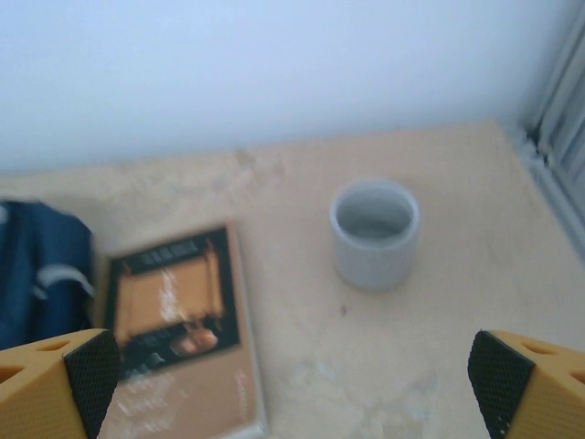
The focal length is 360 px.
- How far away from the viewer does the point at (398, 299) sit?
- 32.5 cm
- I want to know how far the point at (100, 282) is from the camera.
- 36.8 cm
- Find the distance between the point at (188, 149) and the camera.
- 51.9 cm
